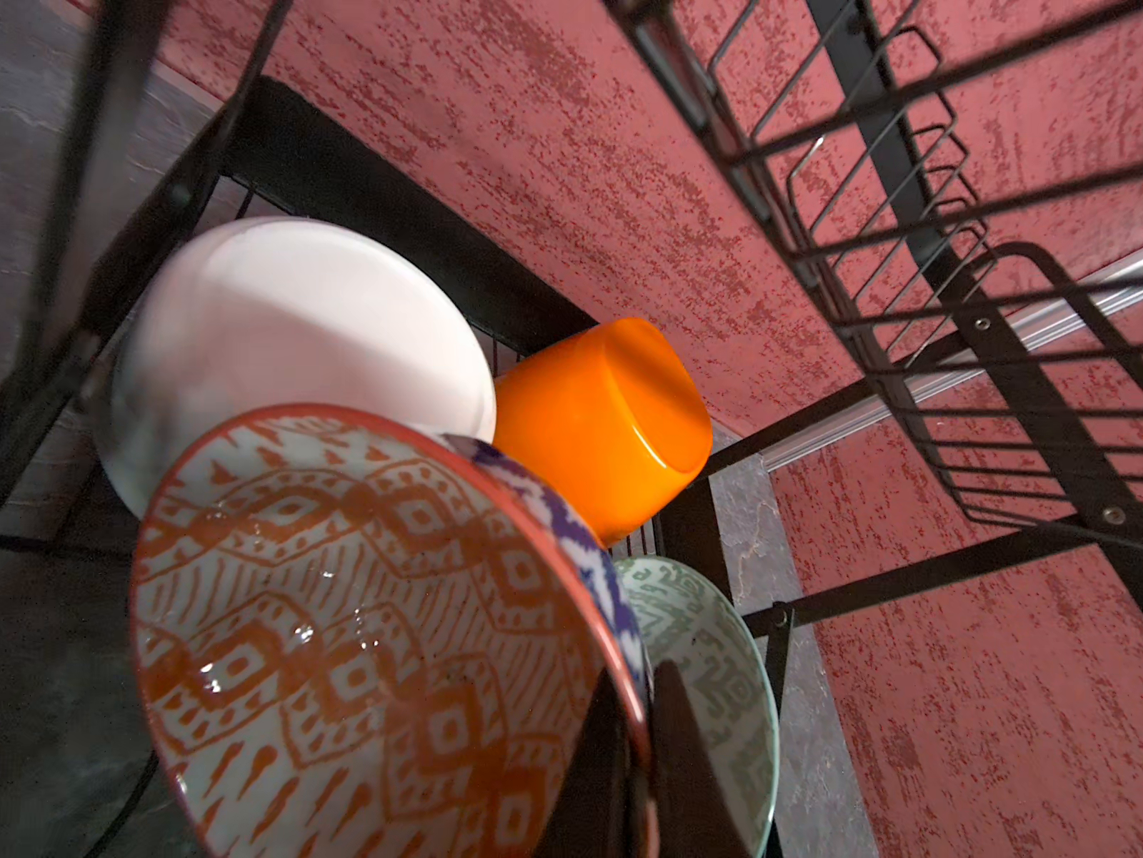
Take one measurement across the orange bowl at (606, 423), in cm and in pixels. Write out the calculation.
Actual size: about 9.4 cm
Opposite edges: (546, 349), (669, 503)
Size in the image = sqrt((669 - 546)^2 + (503 - 349)^2) = 197 px
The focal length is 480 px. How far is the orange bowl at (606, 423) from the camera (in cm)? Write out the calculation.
Depth = focal length * actual size / size in the image = 480 * 9.4 / 197 = 22.9 cm
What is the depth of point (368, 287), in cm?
16.2
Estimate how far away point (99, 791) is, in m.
0.127
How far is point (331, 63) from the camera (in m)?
0.253
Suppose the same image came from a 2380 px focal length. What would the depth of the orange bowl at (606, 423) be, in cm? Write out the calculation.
Depth = focal length * actual size / size in the image = 2380 * 9.4 / 197 = 113.6 cm
